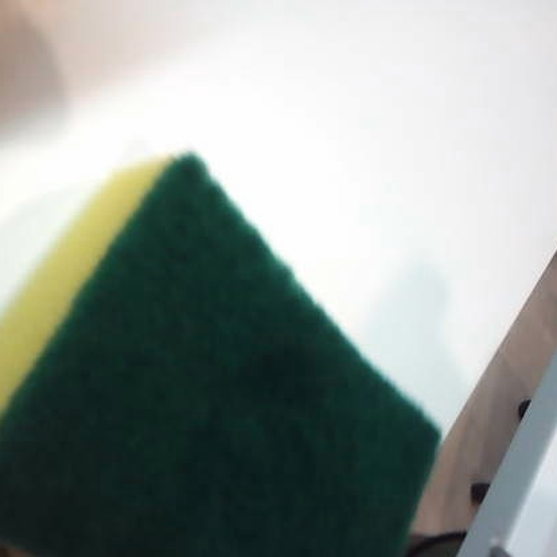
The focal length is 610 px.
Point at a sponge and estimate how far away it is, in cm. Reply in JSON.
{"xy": [164, 427], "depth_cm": 10.5}
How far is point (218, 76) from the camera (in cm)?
15.0
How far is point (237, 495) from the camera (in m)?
0.118
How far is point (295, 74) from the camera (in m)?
0.170
